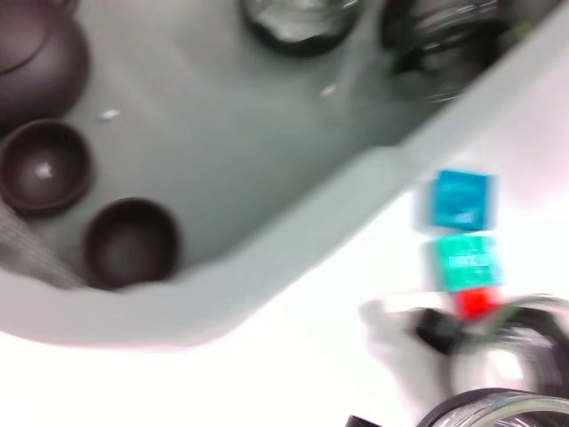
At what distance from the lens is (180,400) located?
0.27 m

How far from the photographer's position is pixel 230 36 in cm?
33.1

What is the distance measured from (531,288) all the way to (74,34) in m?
0.28

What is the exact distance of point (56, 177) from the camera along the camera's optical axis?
29.3 centimetres

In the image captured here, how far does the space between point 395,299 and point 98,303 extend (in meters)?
0.21

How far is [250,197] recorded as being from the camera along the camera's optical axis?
30.4 cm

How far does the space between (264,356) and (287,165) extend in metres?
0.11

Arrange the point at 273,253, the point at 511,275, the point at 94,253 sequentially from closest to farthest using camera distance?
the point at 273,253, the point at 94,253, the point at 511,275

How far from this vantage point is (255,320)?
28.8cm

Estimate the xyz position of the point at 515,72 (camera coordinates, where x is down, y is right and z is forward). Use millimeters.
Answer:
(-42, 68, 157)

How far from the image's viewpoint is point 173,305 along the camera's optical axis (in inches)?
3.79

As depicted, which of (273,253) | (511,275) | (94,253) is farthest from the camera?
(511,275)

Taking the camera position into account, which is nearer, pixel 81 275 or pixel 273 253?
pixel 273 253

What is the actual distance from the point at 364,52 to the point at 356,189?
9.99 inches

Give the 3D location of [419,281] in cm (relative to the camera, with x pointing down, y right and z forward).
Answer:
(3.6, 7.8, 30.3)

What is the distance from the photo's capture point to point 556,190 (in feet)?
1.06

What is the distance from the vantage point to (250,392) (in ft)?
0.91

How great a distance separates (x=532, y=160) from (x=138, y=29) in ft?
0.82

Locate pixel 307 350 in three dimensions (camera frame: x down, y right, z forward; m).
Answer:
(0.071, 0.015, 0.286)

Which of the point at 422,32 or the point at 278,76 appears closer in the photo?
the point at 422,32

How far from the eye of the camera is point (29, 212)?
27.6cm

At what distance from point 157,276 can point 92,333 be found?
185 mm

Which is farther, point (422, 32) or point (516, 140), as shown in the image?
point (516, 140)
